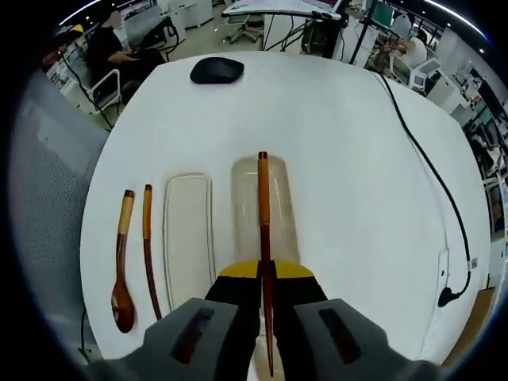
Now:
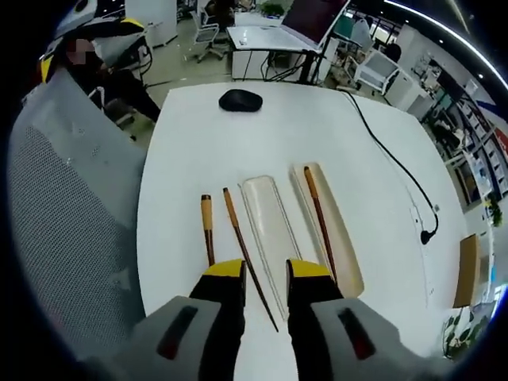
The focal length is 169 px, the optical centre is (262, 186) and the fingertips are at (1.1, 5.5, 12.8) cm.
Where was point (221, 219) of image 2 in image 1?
[135, 223]
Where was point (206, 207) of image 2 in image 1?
[126, 206]
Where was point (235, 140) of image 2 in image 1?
[188, 120]
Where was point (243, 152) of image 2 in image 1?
[190, 135]
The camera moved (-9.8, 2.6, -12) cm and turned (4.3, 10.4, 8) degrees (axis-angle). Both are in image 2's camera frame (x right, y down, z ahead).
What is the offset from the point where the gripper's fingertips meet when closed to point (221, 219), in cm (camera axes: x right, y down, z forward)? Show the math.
Match in image 1: (135, 223)
Lens distortion: too large to triangulate
Depth by eye ≈ 23.7 cm
Right of the camera ≈ -6.1 cm
Down from the camera ≈ 4.9 cm
Offset = (right, down, depth) - fingertips = (-6.1, 4.9, 23.7) - (1.1, 5.5, 12.8) = (-7.2, -0.6, 10.9) cm
Would closing now pinch that exact spot? no
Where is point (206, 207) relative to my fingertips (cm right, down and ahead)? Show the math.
Match in image 1: (126, 206)
Lens distortion: too large to triangulate
Depth by eye ≈ 23.8 cm
Right of the camera ≈ -8.2 cm
Down from the camera ≈ 3.2 cm
Offset = (right, down, depth) - fingertips = (-8.2, 3.2, 23.8) - (1.1, 5.5, 12.8) = (-9.3, -2.3, 11.0) cm
Would closing now pinch that exact spot? no
